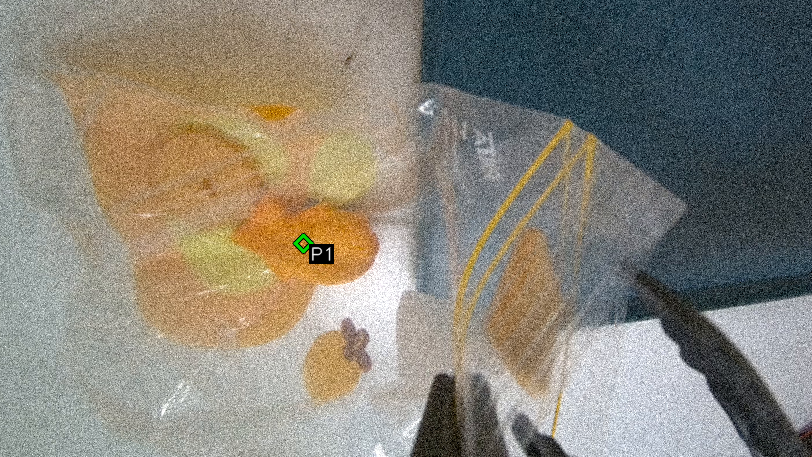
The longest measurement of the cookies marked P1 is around 0.059 m.
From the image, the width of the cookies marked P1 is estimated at 0.030 m.
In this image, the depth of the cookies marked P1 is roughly 0.162 m.
